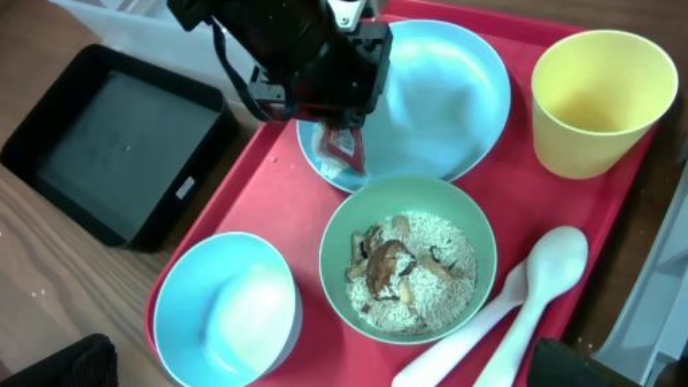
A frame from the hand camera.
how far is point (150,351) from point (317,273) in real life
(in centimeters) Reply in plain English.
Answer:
From point (317,273) to point (150,351) it is 16.7 cm.
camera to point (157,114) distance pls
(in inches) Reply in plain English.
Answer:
Point (157,114) lies at roughly 19.5 in from the camera.
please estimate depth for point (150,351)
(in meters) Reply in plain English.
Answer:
The camera sees point (150,351) at a depth of 0.374 m.
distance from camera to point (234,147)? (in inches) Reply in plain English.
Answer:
Measured from the camera, point (234,147) is 17.5 in away.
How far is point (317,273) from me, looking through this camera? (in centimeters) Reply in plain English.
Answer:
Measured from the camera, point (317,273) is 35.8 cm away.
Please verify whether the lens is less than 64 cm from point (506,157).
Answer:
Yes
